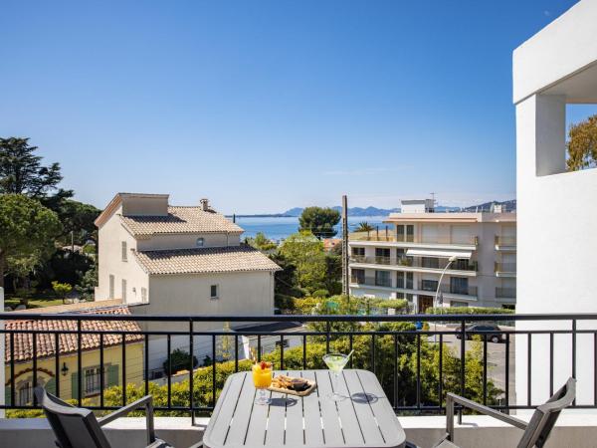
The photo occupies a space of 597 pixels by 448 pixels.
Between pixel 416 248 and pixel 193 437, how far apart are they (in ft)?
104

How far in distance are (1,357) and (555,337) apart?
20.1 ft

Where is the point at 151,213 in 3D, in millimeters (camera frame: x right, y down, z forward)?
(-8929, -636, 25688)

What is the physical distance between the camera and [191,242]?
25422 millimetres

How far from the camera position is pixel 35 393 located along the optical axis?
1.89 m

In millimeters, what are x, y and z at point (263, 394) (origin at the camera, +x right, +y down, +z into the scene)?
(-178, 858, 2123)

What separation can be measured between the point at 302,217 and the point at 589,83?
6258 centimetres

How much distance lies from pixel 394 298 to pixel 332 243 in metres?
20.1

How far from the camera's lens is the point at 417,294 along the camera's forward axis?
32750mm

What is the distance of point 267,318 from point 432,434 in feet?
4.49

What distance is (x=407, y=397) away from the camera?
1220 cm

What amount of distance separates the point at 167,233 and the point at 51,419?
76.9 feet

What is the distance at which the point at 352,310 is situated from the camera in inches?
751

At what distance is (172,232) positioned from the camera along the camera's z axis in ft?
80.4

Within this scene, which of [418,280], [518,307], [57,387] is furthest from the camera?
[418,280]

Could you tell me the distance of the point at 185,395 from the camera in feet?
29.0

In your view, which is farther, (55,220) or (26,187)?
(26,187)

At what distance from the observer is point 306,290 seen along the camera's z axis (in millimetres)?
34406

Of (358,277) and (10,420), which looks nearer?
(10,420)

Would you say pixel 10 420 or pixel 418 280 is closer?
pixel 10 420

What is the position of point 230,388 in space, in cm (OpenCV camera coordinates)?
(-36, 87, 224)

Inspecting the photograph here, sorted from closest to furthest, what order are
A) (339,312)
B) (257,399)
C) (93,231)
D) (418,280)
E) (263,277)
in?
(257,399) → (339,312) → (263,277) → (418,280) → (93,231)

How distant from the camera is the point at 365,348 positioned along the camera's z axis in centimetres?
1248
